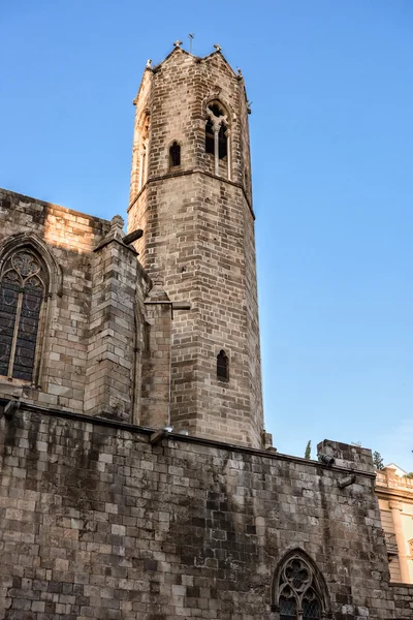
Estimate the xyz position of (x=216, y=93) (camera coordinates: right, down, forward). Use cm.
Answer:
(27, -590, 2217)

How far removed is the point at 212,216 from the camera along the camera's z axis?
20.1m

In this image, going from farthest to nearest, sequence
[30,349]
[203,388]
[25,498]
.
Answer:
[203,388]
[30,349]
[25,498]

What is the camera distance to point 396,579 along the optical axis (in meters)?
26.6

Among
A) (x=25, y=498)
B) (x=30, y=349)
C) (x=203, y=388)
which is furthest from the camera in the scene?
(x=203, y=388)

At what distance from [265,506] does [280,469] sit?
0.74m

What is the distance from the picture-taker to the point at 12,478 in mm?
10961

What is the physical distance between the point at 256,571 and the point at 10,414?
440 cm

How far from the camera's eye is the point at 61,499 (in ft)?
36.8

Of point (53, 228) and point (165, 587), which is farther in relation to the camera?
point (53, 228)

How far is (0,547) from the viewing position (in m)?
10.4

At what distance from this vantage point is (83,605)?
10.7 meters

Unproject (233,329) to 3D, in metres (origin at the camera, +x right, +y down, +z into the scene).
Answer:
(0.64, 0.45, 18.97)

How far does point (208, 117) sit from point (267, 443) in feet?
29.1

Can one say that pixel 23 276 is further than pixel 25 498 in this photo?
Yes

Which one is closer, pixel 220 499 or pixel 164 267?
pixel 220 499

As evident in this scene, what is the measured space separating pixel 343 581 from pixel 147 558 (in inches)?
139

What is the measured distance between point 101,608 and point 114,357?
472 cm

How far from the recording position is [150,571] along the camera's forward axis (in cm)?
1145

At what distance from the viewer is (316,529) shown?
43.3ft

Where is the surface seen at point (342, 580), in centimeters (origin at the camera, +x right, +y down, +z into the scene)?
(218, 434, 1306)

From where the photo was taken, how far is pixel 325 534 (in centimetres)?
1326

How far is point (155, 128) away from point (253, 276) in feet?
15.8
